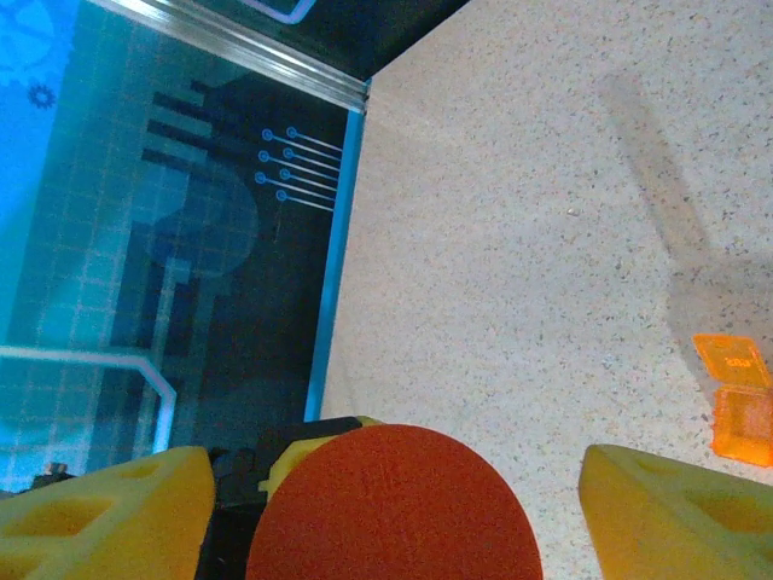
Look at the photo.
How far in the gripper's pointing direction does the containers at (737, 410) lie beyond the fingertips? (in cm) 13.5 cm ahead.
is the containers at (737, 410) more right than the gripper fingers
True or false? true
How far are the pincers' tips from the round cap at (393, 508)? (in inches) It measures 0.4 in.
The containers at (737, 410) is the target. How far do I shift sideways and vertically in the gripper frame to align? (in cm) Move the gripper 18.9 cm right and 9.8 cm down.
